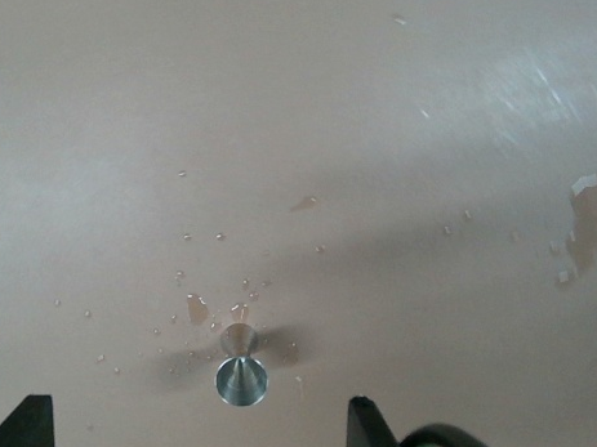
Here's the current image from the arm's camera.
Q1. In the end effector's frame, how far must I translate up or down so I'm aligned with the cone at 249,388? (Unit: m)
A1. Down 0.101 m

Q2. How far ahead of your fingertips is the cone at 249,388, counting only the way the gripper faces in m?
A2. 0.280 m

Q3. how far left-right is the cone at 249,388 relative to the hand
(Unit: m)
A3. Right 0.025 m

